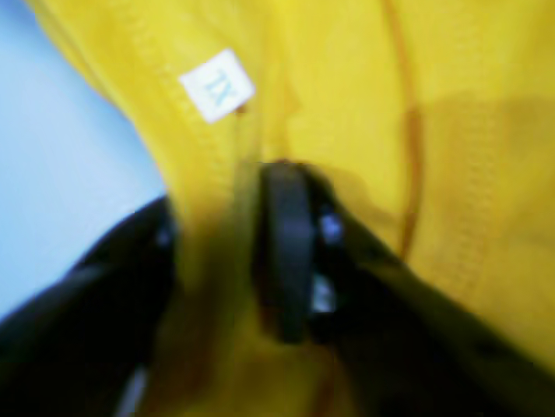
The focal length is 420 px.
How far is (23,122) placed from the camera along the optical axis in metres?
0.138

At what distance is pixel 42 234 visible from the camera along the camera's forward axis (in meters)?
0.147

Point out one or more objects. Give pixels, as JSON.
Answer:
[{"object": "small white size tag", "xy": [216, 85]}]

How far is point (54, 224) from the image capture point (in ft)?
0.479

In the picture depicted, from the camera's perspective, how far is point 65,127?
137 mm

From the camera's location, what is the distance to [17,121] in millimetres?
138
